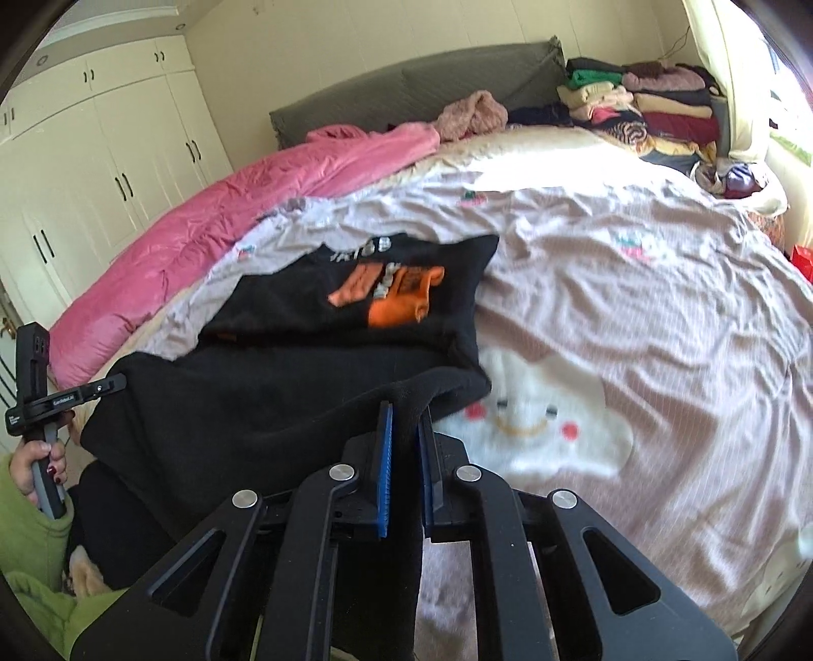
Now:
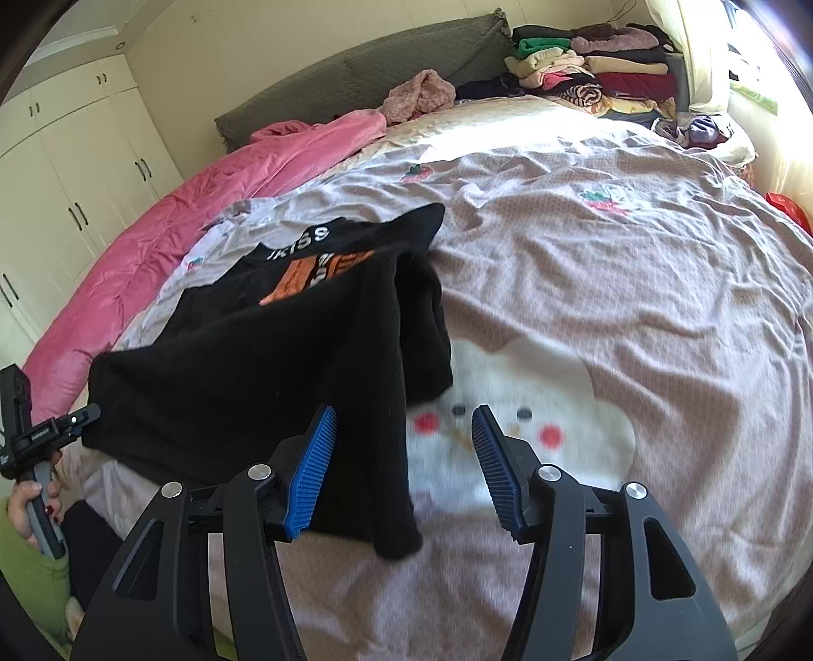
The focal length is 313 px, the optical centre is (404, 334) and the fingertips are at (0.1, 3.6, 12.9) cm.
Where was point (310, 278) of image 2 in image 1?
[377, 283]
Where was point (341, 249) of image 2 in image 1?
[404, 260]
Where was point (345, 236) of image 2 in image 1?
[406, 250]
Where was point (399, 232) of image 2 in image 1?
[458, 255]
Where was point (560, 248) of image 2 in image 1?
[592, 285]
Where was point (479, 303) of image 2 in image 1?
[523, 323]
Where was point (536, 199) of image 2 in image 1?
[577, 240]
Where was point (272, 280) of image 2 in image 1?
[339, 278]
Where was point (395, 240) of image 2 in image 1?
[454, 261]
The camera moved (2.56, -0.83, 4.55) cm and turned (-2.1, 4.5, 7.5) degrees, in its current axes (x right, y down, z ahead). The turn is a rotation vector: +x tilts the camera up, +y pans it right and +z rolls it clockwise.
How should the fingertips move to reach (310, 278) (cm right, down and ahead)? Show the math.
Match in image 1: (377, 283)
Lens distortion: too large to triangulate
Estimated depth ≈ 28.9 cm
Right of the camera ≈ -9.0 cm
Down from the camera ≈ -5.4 cm
Offset = (right, down, depth) - fingertips = (-9.0, -5.4, 28.9) - (0.1, 3.6, 12.9) = (-9.1, -9.0, 16.0) cm
If I closed now, would that point be between the fingertips? no
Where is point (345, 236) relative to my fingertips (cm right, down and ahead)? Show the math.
Match in image 1: (406, 250)
Lens distortion: too large to triangulate
Estimated depth ≈ 34.3 cm
Right of the camera ≈ -6.7 cm
Down from the camera ≈ -11.2 cm
Offset = (right, down, depth) - fingertips = (-6.7, -11.2, 34.3) - (0.1, 3.6, 12.9) = (-6.8, -14.8, 21.4) cm
If I closed now, would that point be between the fingertips? no
